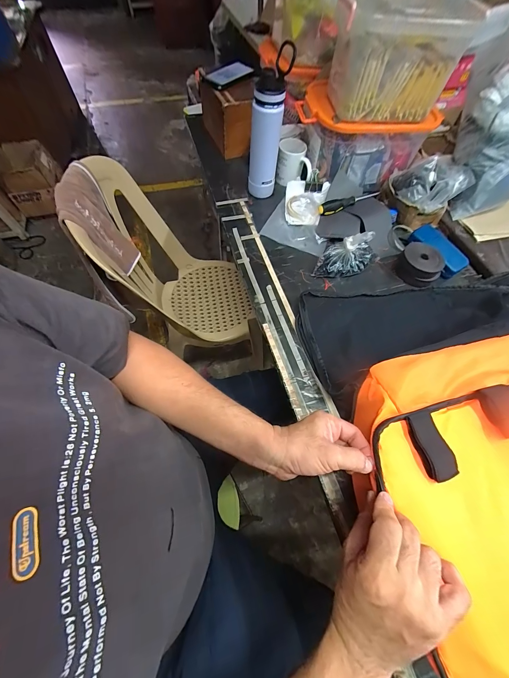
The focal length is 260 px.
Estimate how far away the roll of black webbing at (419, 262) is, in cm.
65.0
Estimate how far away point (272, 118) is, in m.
0.621
